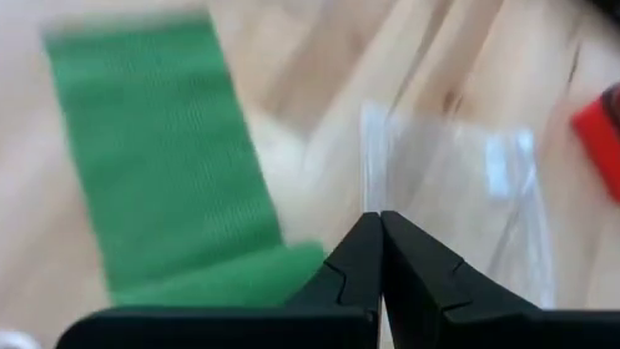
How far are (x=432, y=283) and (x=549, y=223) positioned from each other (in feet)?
1.046

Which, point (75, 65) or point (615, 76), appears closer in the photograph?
point (75, 65)

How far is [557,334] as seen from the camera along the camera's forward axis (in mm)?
33

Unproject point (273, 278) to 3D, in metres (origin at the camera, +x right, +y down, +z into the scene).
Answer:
(-0.022, 0.064, 0.255)

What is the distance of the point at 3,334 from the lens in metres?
0.215

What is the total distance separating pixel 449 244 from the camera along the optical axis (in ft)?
0.967

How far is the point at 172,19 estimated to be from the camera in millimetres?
278

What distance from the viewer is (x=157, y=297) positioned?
0.775 feet

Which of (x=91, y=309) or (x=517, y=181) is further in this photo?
(x=517, y=181)

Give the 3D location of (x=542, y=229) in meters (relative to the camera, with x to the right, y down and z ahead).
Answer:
(0.194, 0.047, 0.322)

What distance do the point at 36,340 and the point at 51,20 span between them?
0.185m

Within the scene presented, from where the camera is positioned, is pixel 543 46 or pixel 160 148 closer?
pixel 160 148

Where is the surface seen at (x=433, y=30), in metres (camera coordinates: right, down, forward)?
(0.108, -0.126, 0.340)

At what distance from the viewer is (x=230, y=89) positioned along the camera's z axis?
277 millimetres

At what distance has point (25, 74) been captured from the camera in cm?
24.7

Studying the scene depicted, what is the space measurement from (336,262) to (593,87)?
16.98 inches

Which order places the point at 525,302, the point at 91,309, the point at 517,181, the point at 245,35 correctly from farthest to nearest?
the point at 517,181 → the point at 245,35 → the point at 91,309 → the point at 525,302

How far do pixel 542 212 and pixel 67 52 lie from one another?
366 mm

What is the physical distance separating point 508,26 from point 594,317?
0.405m

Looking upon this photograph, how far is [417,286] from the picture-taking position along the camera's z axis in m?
0.069

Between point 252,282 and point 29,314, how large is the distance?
11.3 centimetres

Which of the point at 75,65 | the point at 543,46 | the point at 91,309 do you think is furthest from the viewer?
the point at 543,46

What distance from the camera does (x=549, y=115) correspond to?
14.00 inches
